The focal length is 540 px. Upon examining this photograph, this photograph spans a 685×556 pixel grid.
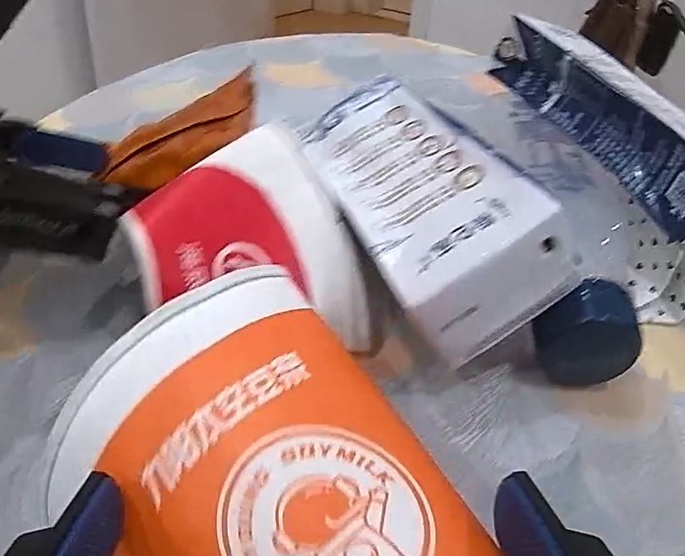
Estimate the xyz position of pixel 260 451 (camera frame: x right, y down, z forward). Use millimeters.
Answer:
(-15, 33, 97)

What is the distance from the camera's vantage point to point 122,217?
175 millimetres

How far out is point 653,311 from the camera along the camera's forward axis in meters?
0.216

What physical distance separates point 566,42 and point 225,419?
22.7 centimetres

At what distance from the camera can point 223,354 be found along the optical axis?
0.108 meters

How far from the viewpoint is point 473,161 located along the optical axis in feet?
0.569

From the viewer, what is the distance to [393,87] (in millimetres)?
221

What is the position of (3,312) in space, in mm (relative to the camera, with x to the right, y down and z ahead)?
(-142, 11, 193)

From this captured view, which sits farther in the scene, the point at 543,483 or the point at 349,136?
the point at 349,136

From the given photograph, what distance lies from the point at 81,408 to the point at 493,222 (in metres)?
0.121

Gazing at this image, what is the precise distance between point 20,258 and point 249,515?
0.192 m

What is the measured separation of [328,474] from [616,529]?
11.1 centimetres

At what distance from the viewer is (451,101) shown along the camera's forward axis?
346 mm

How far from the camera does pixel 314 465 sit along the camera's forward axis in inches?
3.81

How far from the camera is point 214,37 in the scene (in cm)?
204.0

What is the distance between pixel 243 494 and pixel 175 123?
0.626ft

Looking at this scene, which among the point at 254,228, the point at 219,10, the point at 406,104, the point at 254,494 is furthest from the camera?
the point at 219,10

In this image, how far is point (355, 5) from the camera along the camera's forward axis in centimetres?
312.1

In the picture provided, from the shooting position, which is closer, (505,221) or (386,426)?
(386,426)

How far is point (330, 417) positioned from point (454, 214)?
3.32 inches

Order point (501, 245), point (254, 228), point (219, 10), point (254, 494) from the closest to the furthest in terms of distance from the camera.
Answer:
1. point (254, 494)
2. point (501, 245)
3. point (254, 228)
4. point (219, 10)

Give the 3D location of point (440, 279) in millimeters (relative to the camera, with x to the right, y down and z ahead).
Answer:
(28, 0, 150)

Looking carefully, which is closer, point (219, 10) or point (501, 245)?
point (501, 245)
